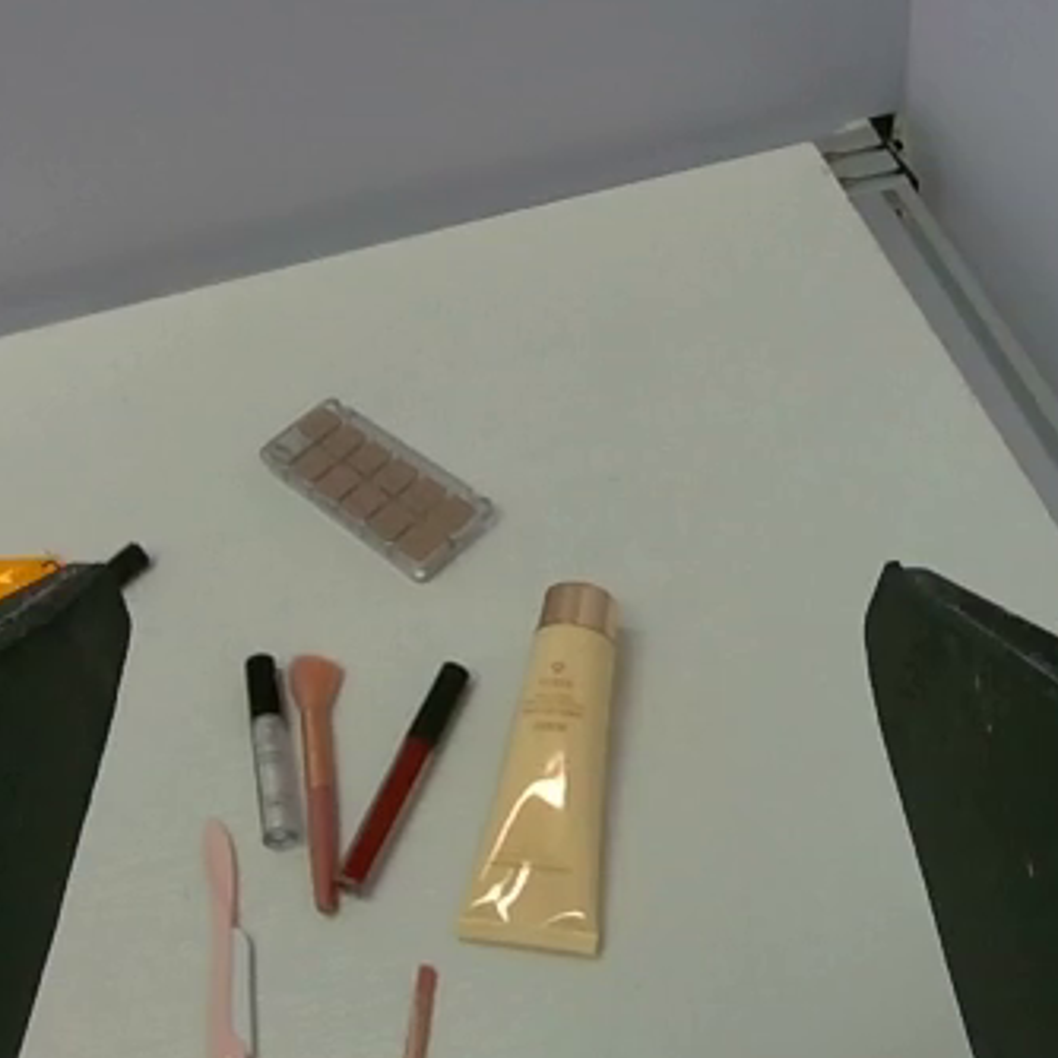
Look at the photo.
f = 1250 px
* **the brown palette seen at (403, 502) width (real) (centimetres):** 5.2
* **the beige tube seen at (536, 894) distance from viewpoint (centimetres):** 44.9
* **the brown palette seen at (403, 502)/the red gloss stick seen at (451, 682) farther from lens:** brown palette
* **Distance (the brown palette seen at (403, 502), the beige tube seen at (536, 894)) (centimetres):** 21.1
